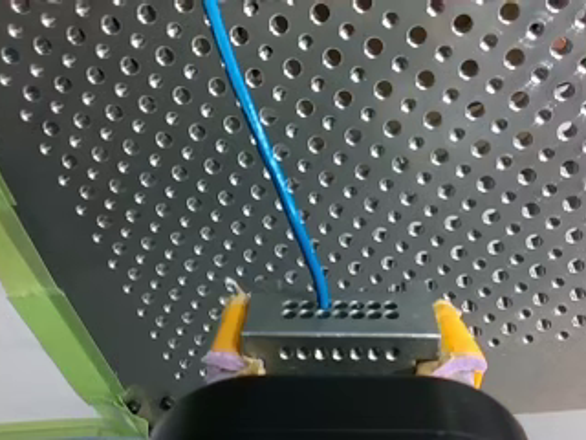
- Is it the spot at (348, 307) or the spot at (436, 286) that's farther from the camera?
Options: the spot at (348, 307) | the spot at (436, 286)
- the spot at (436, 286)
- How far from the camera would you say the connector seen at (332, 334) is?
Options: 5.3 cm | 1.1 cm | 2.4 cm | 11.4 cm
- 11.4 cm
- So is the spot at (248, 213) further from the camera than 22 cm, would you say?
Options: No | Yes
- Yes
